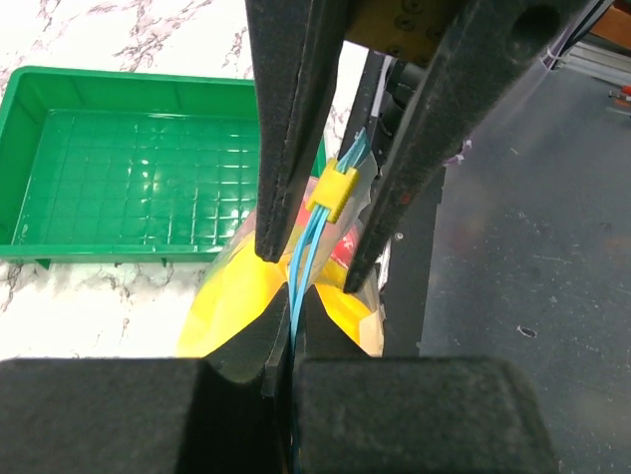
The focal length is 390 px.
- Find the depth of point <485, 47>. (Unit: mm) Just the number.
= 74
- Find the depth of point <94, 121>. (Unit: mm) Just the number.
= 521
- Find the depth of point <322, 91>. (Unit: mm) Just the number.
= 106
